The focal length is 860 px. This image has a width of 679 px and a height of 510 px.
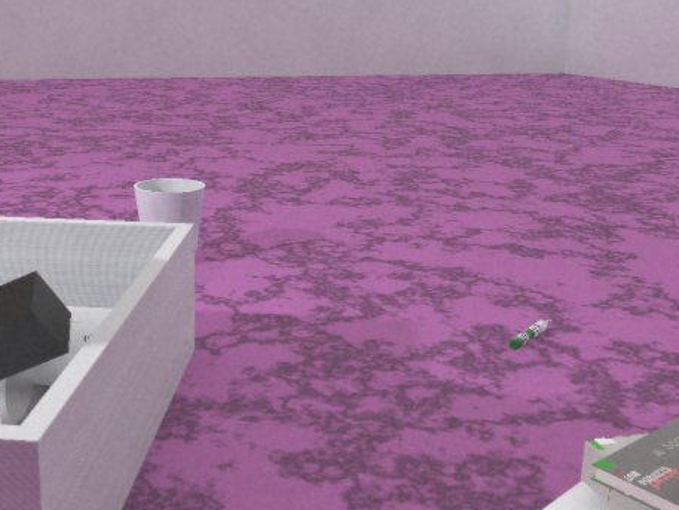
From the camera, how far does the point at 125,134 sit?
2053 mm

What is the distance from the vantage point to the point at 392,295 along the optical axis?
3.176 ft

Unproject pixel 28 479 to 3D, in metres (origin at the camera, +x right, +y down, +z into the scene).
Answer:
(-0.142, 0.103, 0.384)

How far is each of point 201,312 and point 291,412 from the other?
0.784 ft

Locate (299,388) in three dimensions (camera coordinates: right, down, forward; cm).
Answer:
(-3.4, 11.2, 72.5)

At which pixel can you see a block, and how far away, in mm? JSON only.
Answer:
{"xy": [5, 330], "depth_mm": 547}

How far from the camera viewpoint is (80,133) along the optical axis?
205.8cm

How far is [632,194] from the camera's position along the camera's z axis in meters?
1.543

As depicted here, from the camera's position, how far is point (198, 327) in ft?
2.777

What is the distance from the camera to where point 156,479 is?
577 mm

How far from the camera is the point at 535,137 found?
2.173 metres

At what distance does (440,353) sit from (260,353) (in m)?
0.167

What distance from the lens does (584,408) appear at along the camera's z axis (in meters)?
0.718
